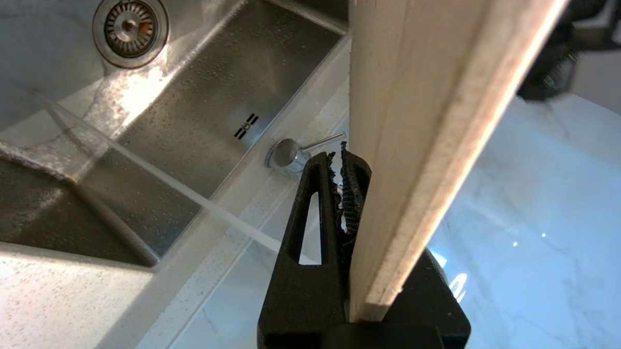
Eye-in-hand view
Question: Range to the surface at column 128, row 268?
Answer: 417 millimetres

Question: I need the actual distance from the surface at column 246, row 18 to the surface at column 254, row 42, not the on-screen one.
Answer: 55 millimetres

Question: What's the as-the-crow-flies distance from the surface at column 147, row 153 to the surface at column 128, row 268?
Answer: 178 millimetres

Question: The surface at column 147, row 153 or the surface at column 67, row 346: which one is nearer the camera?
Answer: the surface at column 67, row 346

Question: Estimate the true distance between the surface at column 146, row 28 and the surface at column 67, row 346.
Answer: 416 millimetres

